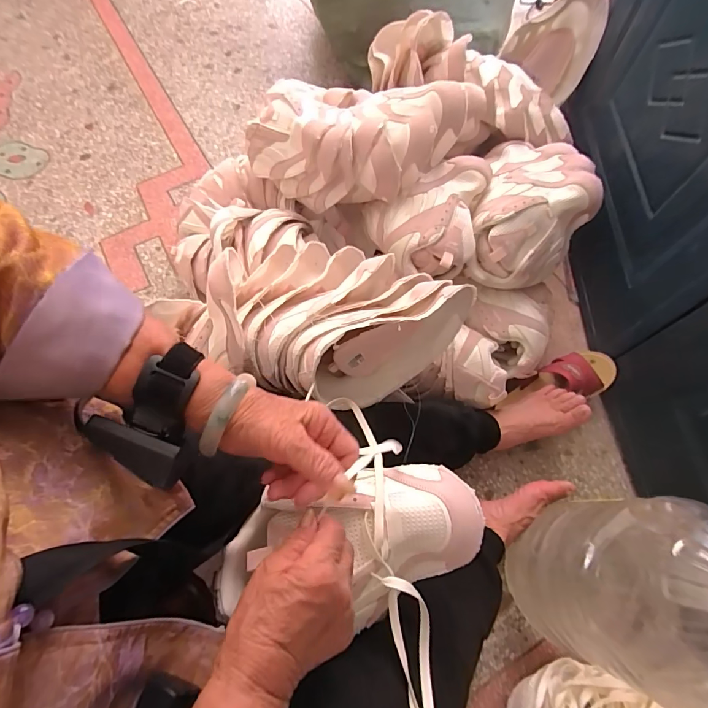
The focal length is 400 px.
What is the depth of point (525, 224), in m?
0.61
